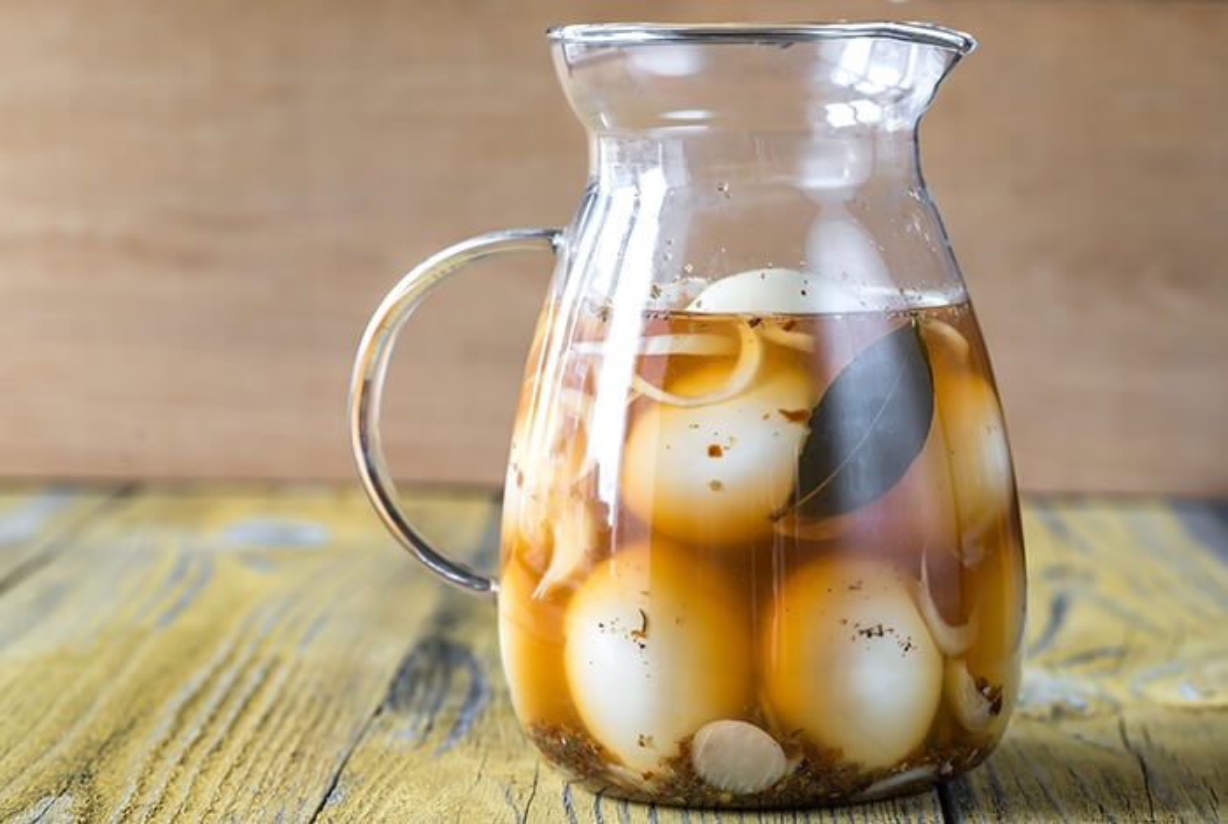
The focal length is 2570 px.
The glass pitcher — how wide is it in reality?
Approx. 15.5cm.
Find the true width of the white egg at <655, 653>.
Approx. 4.4cm.
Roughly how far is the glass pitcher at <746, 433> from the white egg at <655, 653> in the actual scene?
Approx. 5.7cm.
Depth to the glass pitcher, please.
Approx. 60.5cm.
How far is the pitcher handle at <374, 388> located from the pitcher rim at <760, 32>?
Approx. 14.8cm.
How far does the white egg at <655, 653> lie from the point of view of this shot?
Approx. 61.2cm.
